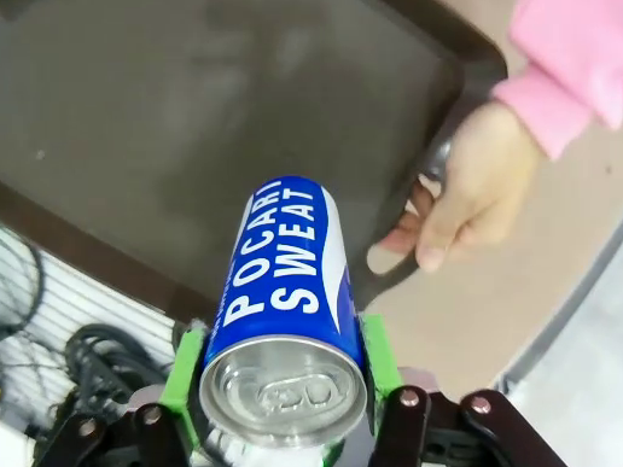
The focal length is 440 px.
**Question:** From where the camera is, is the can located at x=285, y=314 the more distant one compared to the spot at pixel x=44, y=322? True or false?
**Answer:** False

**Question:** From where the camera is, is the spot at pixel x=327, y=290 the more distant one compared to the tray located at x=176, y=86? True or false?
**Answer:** False

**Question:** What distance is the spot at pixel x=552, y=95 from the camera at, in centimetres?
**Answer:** 21.9

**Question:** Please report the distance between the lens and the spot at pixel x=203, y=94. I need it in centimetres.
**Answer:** 28.6

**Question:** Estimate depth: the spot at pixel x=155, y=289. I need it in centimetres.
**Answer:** 30.7

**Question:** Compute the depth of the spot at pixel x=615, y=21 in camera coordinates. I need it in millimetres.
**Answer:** 181

